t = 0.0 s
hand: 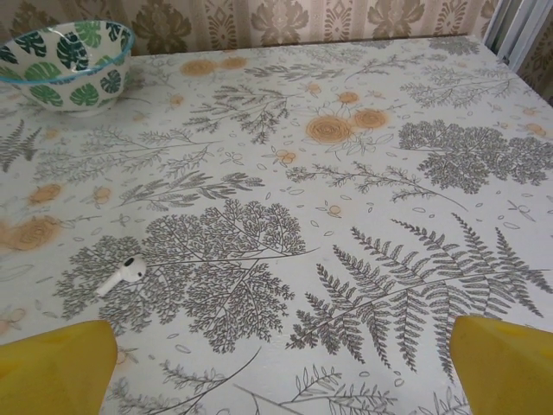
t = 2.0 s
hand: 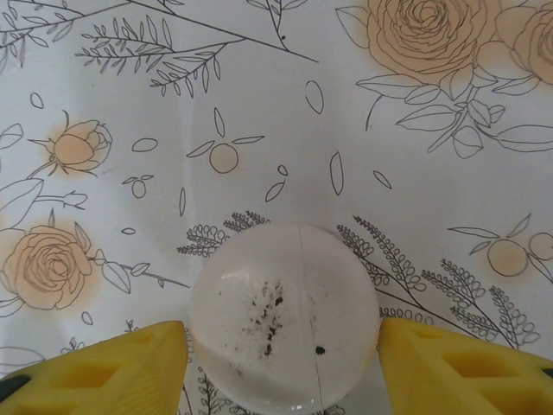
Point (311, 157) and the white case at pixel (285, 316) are 5 centimetres apart.
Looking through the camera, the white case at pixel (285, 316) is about 8 centimetres away.
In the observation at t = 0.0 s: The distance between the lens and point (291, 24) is 41 centimetres.
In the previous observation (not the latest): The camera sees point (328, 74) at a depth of 36 centimetres.
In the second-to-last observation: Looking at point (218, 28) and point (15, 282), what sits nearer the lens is point (15, 282).
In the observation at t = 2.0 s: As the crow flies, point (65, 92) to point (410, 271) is 12 centimetres.
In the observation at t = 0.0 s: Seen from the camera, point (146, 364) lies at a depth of 17 centimetres.
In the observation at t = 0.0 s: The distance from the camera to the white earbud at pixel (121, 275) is 20 centimetres.
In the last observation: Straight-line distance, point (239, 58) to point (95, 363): 9 centimetres.
